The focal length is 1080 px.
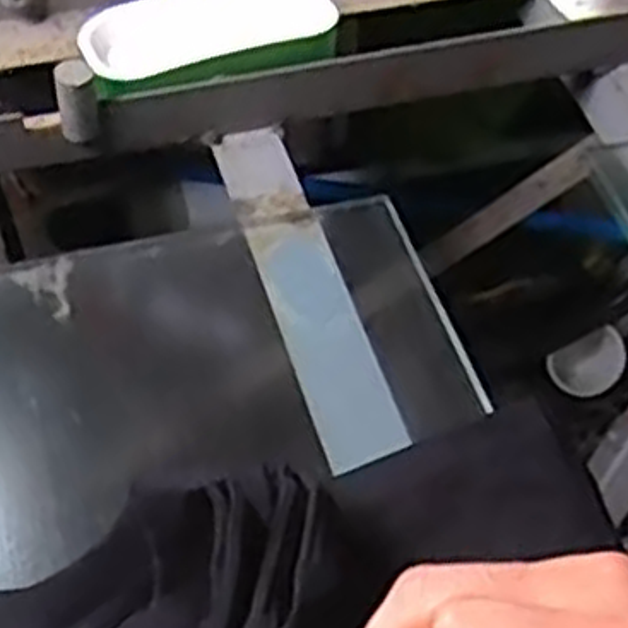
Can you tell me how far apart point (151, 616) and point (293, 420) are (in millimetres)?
167

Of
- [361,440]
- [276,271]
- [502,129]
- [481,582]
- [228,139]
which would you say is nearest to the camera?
[481,582]

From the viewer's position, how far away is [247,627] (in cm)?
43.7

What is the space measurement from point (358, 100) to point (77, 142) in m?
0.207

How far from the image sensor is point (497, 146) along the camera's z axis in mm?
1404

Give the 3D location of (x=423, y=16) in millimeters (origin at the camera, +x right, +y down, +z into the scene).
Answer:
(86, -236, 869)

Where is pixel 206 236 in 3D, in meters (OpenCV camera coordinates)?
(-0.070, -0.050, 0.694)

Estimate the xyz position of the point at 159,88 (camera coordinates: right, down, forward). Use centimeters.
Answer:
(-10.4, -15.2, 72.1)

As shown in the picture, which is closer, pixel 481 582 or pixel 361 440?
pixel 481 582

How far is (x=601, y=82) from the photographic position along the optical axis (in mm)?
843

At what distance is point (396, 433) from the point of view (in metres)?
0.618

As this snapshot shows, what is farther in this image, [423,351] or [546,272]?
[546,272]

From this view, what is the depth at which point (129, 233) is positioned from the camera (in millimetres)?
1203

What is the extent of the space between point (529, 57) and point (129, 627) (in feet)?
1.682

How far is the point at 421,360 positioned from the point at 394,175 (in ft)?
2.581

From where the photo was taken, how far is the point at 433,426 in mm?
628

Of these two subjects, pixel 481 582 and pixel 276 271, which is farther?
pixel 276 271

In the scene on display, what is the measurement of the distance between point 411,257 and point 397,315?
1.82 inches

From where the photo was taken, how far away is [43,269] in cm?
66.3

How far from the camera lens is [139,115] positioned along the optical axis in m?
0.732

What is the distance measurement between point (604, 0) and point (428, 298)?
31.2 centimetres

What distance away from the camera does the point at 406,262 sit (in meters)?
0.694

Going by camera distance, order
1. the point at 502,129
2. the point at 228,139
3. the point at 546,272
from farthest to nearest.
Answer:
the point at 546,272, the point at 502,129, the point at 228,139
